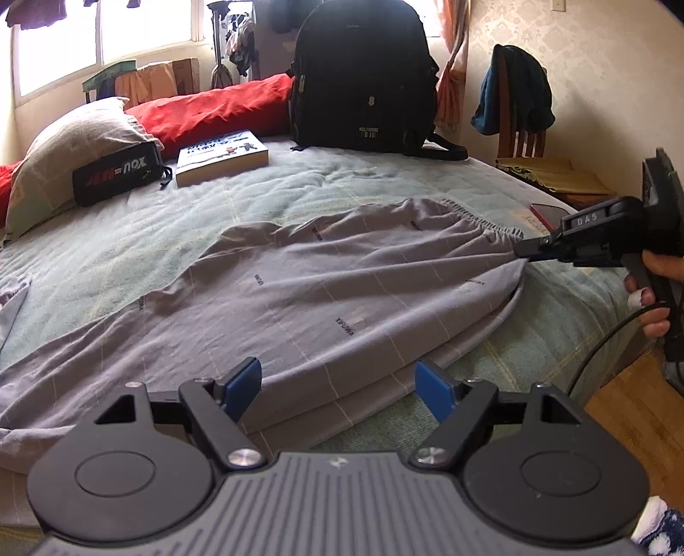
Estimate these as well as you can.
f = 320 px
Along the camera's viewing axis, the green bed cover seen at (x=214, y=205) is 0.416 m out.
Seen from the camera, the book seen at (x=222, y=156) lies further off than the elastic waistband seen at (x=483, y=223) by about 0.219 m.
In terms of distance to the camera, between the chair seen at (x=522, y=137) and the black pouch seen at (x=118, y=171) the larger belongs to the chair.
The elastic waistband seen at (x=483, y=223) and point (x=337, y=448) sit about 0.294 m from each other.
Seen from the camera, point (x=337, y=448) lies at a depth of 0.164 m.
